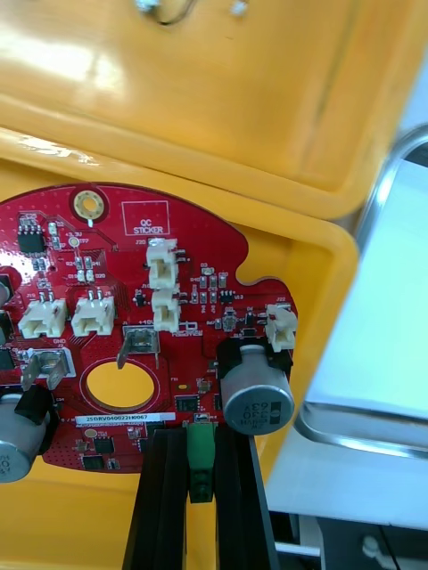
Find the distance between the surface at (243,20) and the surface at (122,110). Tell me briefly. I get 9.6 cm.
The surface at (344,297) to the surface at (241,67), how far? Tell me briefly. Roughly 16.4 cm in a straight line.
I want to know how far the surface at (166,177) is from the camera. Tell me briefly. Looks like 18.3 cm.
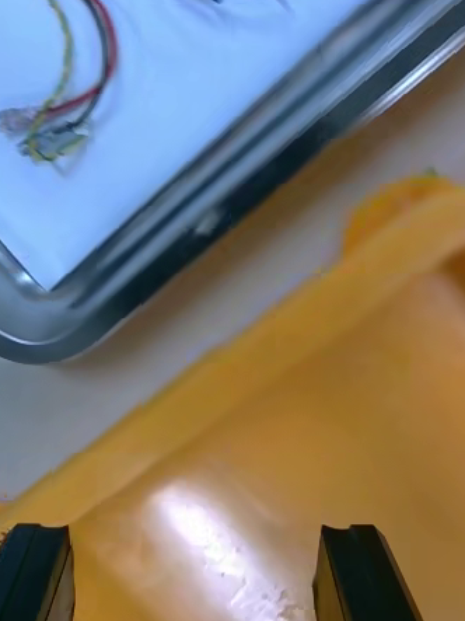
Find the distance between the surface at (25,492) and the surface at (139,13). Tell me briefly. I get 17.3 cm.
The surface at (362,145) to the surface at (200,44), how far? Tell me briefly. Roughly 6.7 cm in a straight line.
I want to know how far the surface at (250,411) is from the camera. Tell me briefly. Looks like 24.1 cm.
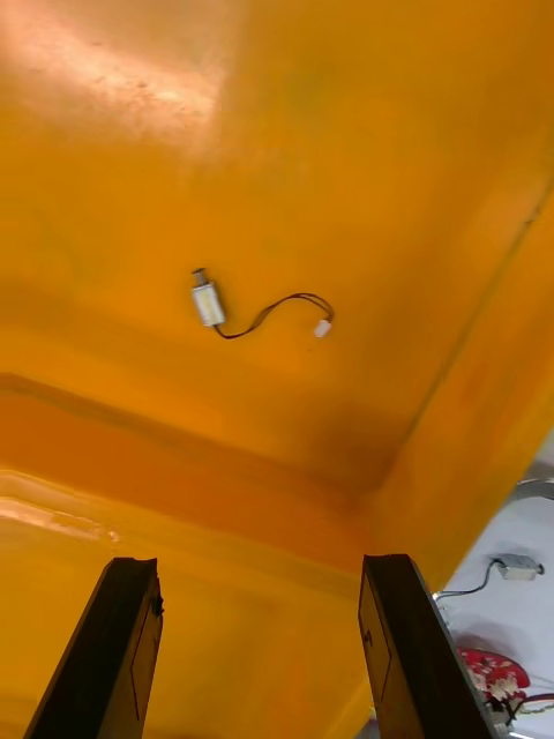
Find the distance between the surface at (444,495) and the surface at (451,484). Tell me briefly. I get 0.7 cm.
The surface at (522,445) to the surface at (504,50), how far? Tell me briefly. Roughly 17.1 cm in a straight line.
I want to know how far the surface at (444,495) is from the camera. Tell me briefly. Looks like 21.5 cm.
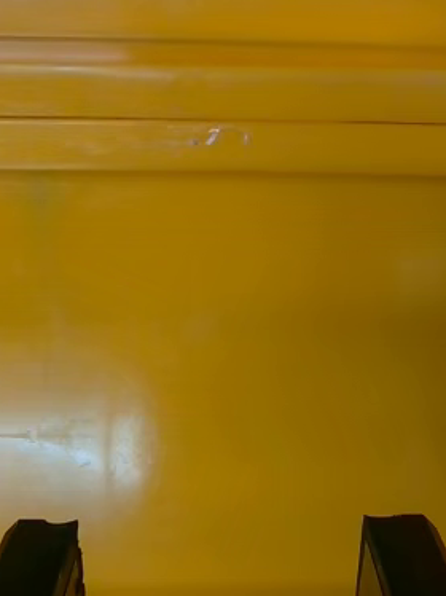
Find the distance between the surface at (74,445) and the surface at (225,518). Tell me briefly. I get 8.2 cm.
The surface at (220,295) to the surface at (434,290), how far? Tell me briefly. Roughly 9.1 cm in a straight line.
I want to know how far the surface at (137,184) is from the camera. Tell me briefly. Looks like 24.5 cm.
